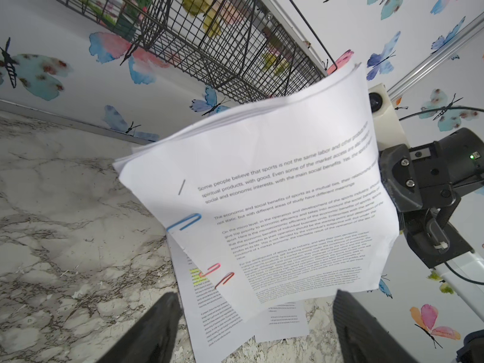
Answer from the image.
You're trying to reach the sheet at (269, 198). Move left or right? right
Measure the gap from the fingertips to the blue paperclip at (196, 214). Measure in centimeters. 7.8 cm
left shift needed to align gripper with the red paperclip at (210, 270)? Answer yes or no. yes
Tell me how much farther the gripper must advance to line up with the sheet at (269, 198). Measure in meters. 0.068 m
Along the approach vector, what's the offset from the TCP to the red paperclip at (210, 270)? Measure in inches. 3.0 in
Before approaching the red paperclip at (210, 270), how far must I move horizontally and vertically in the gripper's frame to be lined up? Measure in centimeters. left 4.0 cm and down 6.7 cm
